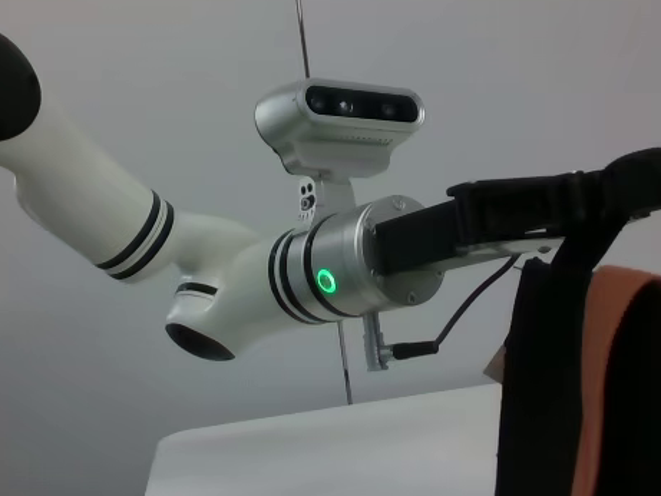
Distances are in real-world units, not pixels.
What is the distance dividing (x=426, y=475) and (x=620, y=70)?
1.483 feet

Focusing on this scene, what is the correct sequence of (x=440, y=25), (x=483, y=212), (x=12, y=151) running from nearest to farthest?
(x=483, y=212)
(x=12, y=151)
(x=440, y=25)

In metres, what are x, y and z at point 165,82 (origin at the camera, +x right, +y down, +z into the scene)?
(-0.156, -0.157, 0.818)

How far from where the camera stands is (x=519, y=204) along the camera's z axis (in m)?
0.359

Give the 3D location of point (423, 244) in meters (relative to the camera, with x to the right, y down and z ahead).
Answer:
(0.041, -0.002, 0.387)

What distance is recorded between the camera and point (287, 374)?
0.868m

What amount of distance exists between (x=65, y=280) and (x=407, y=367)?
350 mm

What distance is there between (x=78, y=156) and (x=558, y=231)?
0.260m

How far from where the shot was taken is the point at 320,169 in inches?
18.10

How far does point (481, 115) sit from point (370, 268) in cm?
47.9

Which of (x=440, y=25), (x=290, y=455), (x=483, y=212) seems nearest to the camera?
(x=483, y=212)

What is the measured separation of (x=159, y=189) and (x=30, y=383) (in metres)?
0.232

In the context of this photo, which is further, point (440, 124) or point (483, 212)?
point (440, 124)

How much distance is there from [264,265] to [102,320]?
414 millimetres

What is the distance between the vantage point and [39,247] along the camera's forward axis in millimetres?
831

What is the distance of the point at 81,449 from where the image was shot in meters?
0.861

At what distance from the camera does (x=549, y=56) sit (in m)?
0.852

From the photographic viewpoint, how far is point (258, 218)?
84.2cm

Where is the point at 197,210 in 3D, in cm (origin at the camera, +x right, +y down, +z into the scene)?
(-12.9, -3.7, 83.6)

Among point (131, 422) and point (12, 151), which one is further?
point (131, 422)

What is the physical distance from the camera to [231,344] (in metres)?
0.519

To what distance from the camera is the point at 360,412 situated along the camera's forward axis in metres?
0.810

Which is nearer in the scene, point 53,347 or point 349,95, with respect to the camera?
point 349,95
